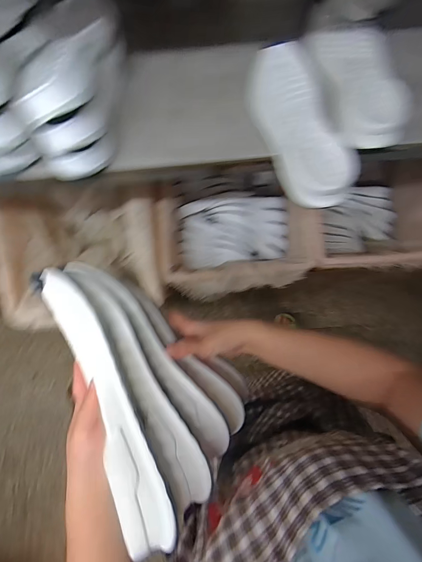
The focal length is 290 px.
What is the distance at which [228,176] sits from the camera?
3.390 feet

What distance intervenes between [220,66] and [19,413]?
5.098ft

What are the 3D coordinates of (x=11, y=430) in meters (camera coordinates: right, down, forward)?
(-0.892, 0.670, 1.307)

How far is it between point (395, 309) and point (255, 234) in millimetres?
846

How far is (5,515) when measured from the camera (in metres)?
1.216

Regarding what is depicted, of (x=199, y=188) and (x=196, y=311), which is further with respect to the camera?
(x=196, y=311)

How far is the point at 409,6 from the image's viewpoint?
0.575m

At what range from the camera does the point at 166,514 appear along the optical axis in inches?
10.02

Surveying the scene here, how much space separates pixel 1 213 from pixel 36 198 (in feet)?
0.453

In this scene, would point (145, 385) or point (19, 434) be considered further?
point (19, 434)

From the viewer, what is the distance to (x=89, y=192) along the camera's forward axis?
1.088 metres

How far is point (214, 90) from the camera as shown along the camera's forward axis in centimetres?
49.9

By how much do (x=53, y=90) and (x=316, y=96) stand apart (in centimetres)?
37.7

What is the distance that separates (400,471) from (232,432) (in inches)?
8.76

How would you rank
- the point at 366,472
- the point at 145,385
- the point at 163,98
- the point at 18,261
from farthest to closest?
the point at 18,261 > the point at 163,98 > the point at 145,385 > the point at 366,472

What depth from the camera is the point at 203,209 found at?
108.6 cm

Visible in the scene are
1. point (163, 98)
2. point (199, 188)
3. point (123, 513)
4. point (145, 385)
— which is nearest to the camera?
point (123, 513)

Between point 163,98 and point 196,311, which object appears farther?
point 196,311

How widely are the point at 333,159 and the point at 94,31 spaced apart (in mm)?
371

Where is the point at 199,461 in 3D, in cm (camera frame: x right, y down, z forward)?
(-1.2, 18.4, 29.7)

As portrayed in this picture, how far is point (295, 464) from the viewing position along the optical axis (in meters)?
0.252

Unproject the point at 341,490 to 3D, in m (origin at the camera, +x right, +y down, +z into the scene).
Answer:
(0.091, 0.146, 0.204)

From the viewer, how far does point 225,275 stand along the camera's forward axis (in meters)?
0.879
